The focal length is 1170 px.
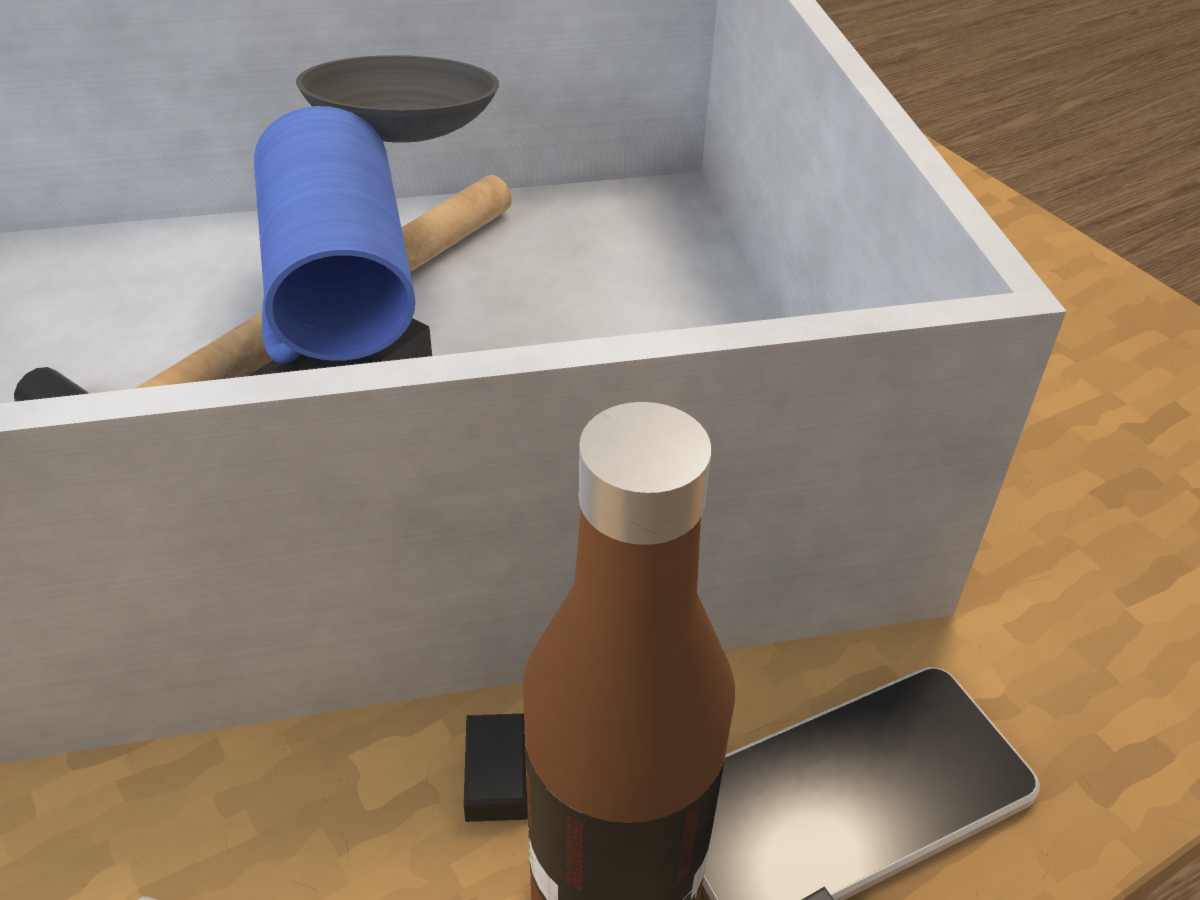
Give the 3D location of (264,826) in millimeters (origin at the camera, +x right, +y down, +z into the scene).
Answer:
(-128, 143, 444)

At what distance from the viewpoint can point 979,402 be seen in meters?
0.432

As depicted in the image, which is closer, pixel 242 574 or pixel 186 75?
pixel 242 574

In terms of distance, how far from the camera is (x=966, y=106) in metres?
2.172

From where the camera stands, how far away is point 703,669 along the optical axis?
30.6 centimetres

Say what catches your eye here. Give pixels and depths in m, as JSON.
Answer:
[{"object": "block", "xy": [495, 768], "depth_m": 0.447}, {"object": "bottle", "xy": [629, 676], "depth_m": 0.295}]

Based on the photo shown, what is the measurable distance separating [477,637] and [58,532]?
6.34 inches

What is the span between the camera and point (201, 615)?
0.426 m

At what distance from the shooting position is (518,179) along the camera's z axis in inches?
30.32

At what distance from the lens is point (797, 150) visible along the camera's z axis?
24.02 inches

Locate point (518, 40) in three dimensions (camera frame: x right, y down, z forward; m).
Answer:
(-0.049, -0.247, 0.705)

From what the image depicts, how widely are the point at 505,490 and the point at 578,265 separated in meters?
0.324

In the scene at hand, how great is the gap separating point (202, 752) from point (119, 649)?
0.063 metres

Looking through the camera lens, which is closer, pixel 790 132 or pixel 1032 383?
pixel 1032 383

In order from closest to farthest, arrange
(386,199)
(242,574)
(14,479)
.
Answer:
(14,479) → (242,574) → (386,199)

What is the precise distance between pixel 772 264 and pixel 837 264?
3.92 inches

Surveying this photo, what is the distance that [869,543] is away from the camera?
477 millimetres

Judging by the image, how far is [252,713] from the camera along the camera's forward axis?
472mm
